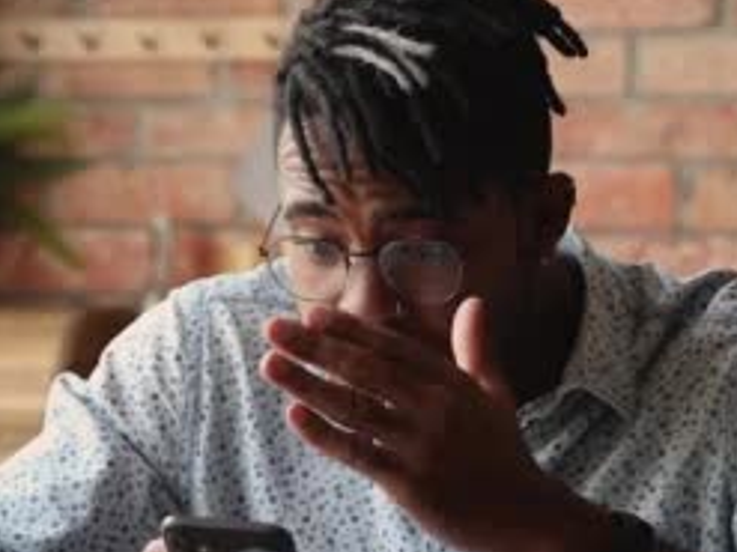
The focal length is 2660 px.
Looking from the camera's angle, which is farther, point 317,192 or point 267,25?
point 267,25

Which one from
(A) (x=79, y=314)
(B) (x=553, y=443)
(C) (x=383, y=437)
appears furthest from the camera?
(A) (x=79, y=314)

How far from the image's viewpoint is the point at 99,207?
148 inches

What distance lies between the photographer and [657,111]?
11.6 feet

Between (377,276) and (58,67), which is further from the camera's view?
(58,67)

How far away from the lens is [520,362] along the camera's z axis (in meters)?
2.13

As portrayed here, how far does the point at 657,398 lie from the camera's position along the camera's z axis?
2.13m

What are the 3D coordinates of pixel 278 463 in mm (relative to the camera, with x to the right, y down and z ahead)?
(-75, 157, 2226)

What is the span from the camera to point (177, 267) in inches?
146

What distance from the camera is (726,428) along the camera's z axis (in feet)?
6.86

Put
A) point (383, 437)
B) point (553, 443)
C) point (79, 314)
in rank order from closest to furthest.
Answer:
point (383, 437) → point (553, 443) → point (79, 314)

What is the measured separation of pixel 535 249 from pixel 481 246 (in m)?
0.11

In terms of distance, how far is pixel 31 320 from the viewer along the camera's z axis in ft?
11.5

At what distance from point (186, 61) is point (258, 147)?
0.52 feet

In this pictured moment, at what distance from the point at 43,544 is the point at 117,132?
1623 millimetres

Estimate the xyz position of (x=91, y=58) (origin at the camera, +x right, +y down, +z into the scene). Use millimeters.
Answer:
(-390, -306, 3730)

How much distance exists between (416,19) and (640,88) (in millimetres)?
1528

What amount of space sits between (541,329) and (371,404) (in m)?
0.47

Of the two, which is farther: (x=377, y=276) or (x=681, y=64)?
(x=681, y=64)

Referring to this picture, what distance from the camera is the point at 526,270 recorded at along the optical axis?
209 cm

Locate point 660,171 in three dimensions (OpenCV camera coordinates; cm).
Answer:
(39, -14, 355)

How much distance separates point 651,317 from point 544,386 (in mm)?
110

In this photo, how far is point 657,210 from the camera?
11.6 feet
